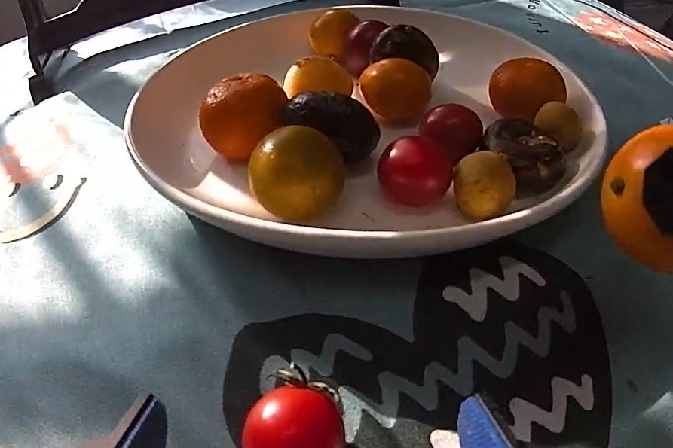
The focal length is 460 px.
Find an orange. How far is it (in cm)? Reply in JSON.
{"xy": [242, 108], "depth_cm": 20.8}
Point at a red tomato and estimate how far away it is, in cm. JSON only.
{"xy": [292, 441], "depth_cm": 12.0}
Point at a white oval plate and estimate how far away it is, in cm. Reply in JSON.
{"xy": [166, 145], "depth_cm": 23.0}
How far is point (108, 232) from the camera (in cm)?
21.3
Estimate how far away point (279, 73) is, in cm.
29.3
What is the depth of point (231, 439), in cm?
14.4
